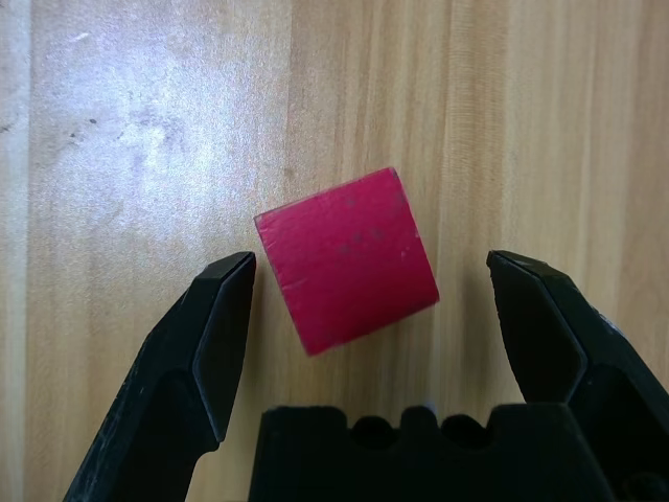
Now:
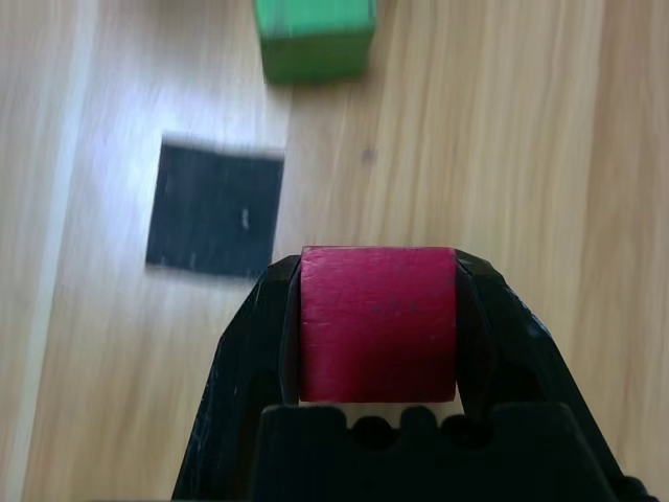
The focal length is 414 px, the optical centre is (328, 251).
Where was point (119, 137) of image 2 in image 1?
out of view
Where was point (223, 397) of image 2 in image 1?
on the gripper
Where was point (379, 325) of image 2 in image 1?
moved
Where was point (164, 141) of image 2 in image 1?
out of view
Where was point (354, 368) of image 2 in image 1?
moved
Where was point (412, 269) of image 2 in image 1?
moved
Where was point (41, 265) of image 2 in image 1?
out of view
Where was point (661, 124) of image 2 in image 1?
out of view
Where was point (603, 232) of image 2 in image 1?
out of view
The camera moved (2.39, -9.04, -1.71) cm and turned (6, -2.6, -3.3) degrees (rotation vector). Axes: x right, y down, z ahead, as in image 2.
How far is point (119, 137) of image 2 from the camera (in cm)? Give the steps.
Match in image 1: out of view, so can't triangulate
Depth by eye ≈ 16.0 cm
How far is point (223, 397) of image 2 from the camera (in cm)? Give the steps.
Match in image 1: it moves with the camera, so can't triangulate
Depth by eye ≈ 7.5 cm
